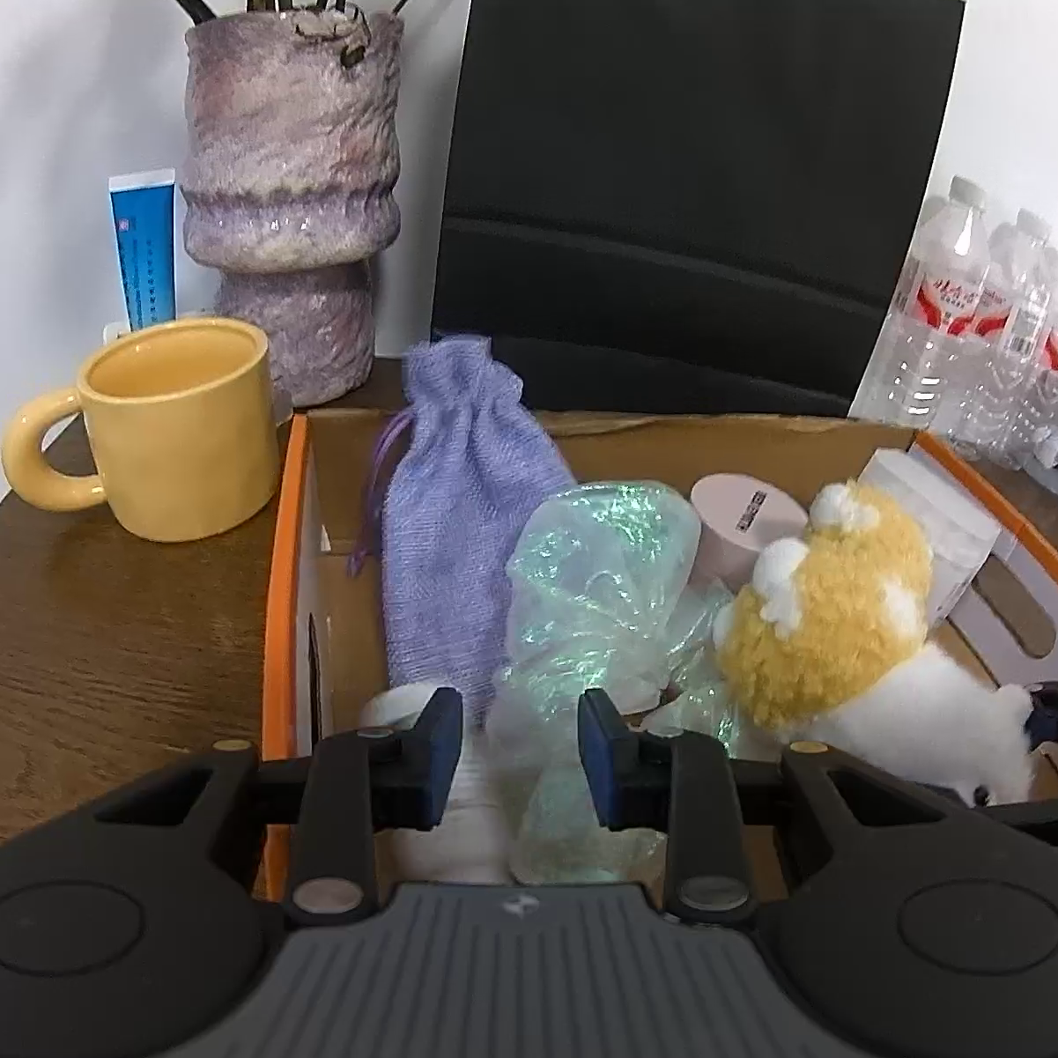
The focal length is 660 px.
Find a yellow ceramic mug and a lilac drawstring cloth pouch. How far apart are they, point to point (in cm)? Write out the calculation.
Yellow ceramic mug: at (173, 401), depth ≈ 23.8 cm
Lilac drawstring cloth pouch: at (477, 469), depth ≈ 23.0 cm
Offset across the image ≈ 13.1 cm
Depth offset = 23.8 − 23.0 = 0.8 cm
Distance = √(offset across the image² + depth offset²) = √(13.1² + 0.8²) = 13.1 cm
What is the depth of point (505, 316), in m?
0.340
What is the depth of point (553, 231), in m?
0.309
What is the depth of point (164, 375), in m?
0.297
